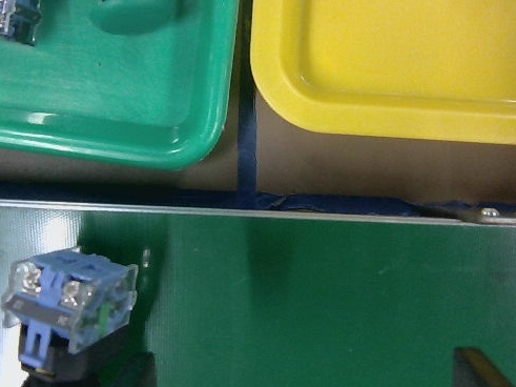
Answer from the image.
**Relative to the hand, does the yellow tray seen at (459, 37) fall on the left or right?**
Easy: right.

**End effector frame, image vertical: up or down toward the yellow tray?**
Up, in its own frame.

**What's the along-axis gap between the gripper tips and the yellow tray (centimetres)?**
Still 10.8 cm.

